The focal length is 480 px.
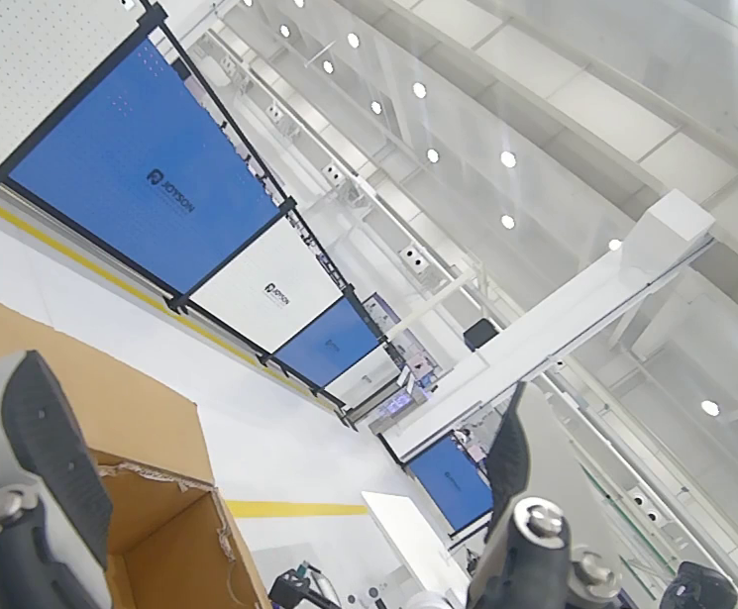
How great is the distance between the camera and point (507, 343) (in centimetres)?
620.5

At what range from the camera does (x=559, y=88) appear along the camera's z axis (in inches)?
260.21

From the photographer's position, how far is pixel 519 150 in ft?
24.176

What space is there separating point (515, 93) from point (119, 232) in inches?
240.50

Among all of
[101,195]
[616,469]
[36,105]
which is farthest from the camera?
[616,469]

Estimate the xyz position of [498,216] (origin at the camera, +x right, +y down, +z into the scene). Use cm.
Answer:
(199.3, -135.0, 808.1)

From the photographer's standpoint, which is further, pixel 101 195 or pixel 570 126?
pixel 570 126

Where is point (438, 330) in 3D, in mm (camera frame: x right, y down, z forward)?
(1051, 413, 7578)

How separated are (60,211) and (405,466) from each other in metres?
5.473

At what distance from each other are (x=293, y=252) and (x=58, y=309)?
6.656 feet

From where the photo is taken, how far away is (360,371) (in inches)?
231.58

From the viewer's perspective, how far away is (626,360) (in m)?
7.975

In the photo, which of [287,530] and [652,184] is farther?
[652,184]

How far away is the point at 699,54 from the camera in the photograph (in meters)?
5.656

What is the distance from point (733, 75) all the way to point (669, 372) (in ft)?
13.466

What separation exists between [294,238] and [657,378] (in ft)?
21.963

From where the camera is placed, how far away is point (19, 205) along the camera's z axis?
2230 millimetres

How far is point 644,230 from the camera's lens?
6.028 m

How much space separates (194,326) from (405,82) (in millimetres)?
6116

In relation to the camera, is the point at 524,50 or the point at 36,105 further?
the point at 524,50

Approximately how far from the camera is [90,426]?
1.276 feet

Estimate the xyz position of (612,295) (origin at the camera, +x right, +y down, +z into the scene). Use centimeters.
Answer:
(283.9, -7.8, 613.1)

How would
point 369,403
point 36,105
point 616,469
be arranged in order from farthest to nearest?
point 616,469, point 369,403, point 36,105
